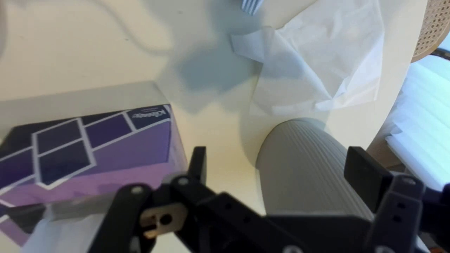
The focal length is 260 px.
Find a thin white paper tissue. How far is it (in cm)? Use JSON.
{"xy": [319, 54], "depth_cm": 36.0}
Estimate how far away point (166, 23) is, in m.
0.312
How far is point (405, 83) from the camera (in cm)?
135.4
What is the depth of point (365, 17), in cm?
33.9
